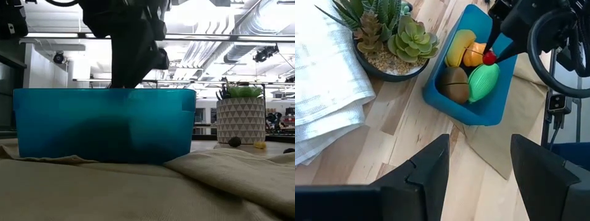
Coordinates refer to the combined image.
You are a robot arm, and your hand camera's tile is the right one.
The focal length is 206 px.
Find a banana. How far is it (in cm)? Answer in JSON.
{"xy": [459, 44], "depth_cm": 36.4}
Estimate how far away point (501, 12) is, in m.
0.266
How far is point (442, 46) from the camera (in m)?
0.388
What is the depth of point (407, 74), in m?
0.275
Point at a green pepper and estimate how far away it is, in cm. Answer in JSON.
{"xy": [482, 83], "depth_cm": 36.3}
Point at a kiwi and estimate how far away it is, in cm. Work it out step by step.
Position in the image: (456, 85)
Endpoints: (439, 85), (468, 85)
Apparent size = 468 - 439 = 29 px
Actual size: about 4.6 cm
Distance from the camera = focal length * actual size / apparent size = 206 * 4.6 / 29 = 32.7 cm
